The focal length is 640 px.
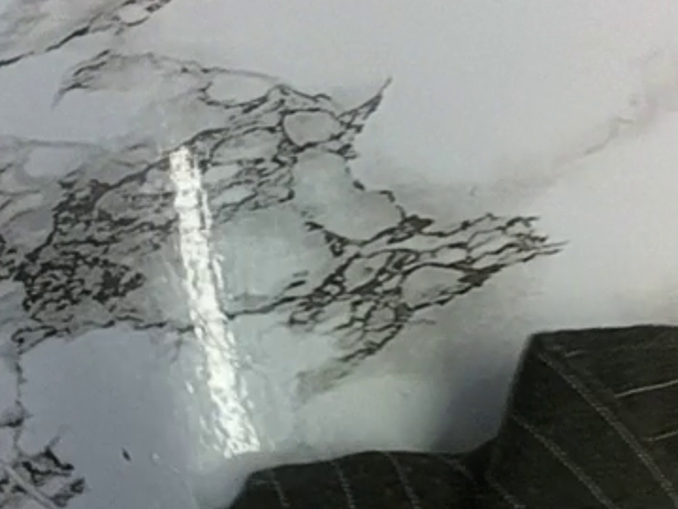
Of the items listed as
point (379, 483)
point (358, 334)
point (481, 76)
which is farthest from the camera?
point (481, 76)

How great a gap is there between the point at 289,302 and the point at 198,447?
0.035 metres

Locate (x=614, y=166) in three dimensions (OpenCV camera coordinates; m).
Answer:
(0.075, -0.026, 0.162)

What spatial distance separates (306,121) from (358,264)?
0.034 m

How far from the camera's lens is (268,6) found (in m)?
0.141

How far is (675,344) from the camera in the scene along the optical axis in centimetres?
13.0

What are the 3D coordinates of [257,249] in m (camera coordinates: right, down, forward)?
(-0.017, -0.001, 0.131)

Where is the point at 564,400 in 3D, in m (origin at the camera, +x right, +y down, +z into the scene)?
(0.043, 0.028, 0.114)

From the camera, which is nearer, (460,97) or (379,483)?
(379,483)

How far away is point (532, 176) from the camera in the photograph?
153 mm

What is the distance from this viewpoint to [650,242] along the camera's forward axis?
16.2 centimetres

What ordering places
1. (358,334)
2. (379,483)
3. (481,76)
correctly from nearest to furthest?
(379,483) < (358,334) < (481,76)

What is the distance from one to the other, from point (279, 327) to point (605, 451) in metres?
0.070

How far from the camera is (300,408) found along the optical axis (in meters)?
0.128

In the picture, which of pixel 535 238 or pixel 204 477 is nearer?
pixel 204 477

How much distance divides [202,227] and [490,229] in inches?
2.61

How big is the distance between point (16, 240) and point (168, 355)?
0.129ft

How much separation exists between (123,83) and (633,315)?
0.452 ft

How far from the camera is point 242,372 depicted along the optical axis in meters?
0.126

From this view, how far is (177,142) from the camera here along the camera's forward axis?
0.427ft

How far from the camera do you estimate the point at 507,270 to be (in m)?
0.147

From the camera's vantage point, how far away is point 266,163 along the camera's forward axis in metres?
0.135

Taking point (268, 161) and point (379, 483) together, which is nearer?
point (379, 483)
